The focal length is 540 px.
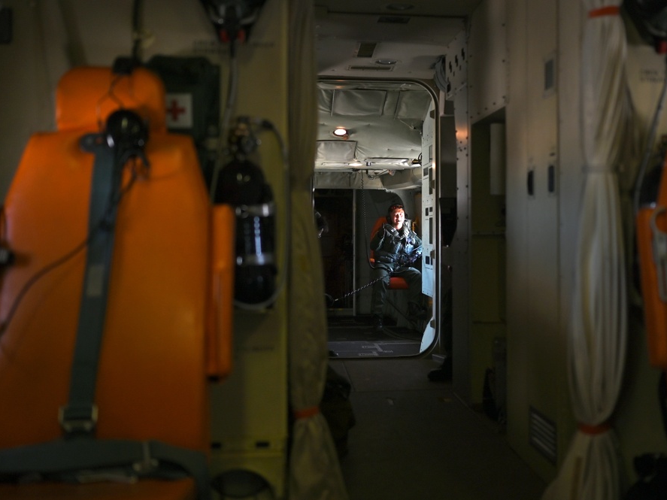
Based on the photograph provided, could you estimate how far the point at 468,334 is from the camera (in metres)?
4.34

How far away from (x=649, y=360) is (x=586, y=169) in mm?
926

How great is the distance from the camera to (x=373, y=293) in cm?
979

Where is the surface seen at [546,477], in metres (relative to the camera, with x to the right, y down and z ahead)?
(1.19, 1.27, 2.98)

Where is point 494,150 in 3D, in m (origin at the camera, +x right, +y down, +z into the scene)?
(1.16, -0.72, 3.86)

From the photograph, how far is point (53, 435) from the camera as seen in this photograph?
1689 mm

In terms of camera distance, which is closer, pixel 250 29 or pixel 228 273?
pixel 228 273

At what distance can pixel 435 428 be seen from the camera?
3.85m

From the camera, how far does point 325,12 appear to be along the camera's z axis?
4.19 metres

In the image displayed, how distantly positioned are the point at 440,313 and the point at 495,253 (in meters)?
1.72

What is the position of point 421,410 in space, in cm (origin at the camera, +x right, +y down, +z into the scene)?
(69, 127, 422)

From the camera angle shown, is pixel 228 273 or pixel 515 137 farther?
pixel 515 137

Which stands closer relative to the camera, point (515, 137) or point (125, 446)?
point (125, 446)

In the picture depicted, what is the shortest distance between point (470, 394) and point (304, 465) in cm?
211

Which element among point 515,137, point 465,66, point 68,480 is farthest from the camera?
point 465,66

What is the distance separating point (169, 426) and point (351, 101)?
5.49 meters

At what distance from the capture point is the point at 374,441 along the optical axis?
3.61 meters

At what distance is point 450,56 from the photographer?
4912mm

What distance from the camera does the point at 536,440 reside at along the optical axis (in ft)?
10.2

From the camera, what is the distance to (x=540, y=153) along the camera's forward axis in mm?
3077

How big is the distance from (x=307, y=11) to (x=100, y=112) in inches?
51.9

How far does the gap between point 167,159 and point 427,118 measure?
5352 mm

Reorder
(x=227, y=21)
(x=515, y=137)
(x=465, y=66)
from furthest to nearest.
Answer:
(x=465, y=66)
(x=515, y=137)
(x=227, y=21)
